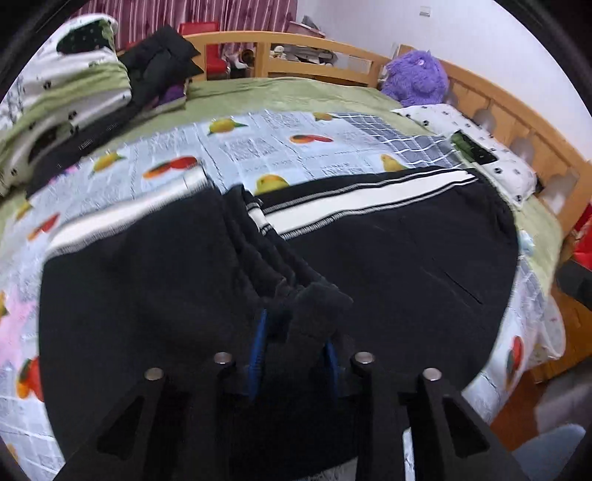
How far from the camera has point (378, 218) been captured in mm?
260

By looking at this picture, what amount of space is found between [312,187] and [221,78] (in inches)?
63.31

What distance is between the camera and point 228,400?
60 mm

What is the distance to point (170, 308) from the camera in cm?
14.6

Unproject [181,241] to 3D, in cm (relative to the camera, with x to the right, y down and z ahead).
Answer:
(-9.5, -1.3, 17.9)

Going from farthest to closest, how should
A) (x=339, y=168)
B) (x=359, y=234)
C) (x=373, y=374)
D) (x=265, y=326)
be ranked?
(x=339, y=168) → (x=359, y=234) → (x=265, y=326) → (x=373, y=374)

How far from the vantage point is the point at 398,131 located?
1.762 feet

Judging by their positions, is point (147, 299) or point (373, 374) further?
point (147, 299)

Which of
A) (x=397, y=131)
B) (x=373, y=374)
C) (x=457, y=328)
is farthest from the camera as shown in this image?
(x=397, y=131)

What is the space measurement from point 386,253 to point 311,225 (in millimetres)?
87

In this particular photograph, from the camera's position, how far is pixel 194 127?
0.393 m

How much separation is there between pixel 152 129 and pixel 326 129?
0.416 m

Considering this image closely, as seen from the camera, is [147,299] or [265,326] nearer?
[265,326]

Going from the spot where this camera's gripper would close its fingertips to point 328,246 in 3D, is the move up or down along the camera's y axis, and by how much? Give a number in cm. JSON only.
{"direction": "up", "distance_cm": 4.5}

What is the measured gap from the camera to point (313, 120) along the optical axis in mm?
463

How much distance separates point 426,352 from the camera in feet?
0.529

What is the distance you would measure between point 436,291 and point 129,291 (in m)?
0.295

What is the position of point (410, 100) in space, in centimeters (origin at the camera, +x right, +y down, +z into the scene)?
(61.2, -80.9, 84.5)

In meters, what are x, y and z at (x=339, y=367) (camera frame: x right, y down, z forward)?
(0.017, 0.040, 0.075)

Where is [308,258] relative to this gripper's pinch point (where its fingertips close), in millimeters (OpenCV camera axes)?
(16, -33, 85)

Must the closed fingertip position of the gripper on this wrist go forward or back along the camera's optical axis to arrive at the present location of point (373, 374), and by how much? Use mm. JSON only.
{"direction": "back", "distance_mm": 63}

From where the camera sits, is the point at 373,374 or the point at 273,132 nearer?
the point at 373,374

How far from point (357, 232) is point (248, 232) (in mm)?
121

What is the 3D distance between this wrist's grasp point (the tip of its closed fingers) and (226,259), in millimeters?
73

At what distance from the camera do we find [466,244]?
25.2 centimetres

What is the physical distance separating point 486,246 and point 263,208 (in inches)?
13.05

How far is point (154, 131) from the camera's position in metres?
0.397
